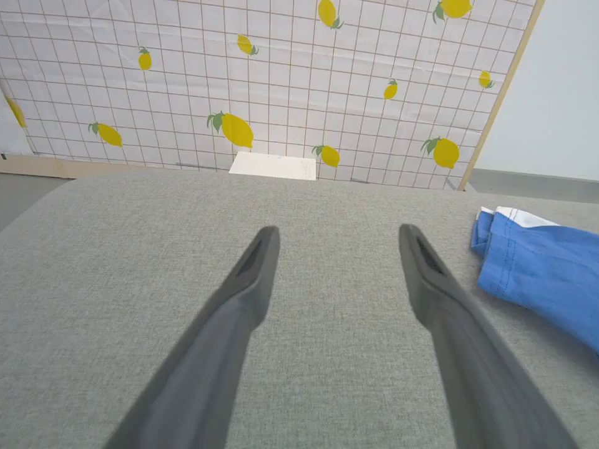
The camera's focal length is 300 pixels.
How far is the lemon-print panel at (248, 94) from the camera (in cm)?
75.3
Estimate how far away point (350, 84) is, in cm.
74.2
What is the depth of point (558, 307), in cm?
19.5
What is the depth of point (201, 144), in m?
0.819
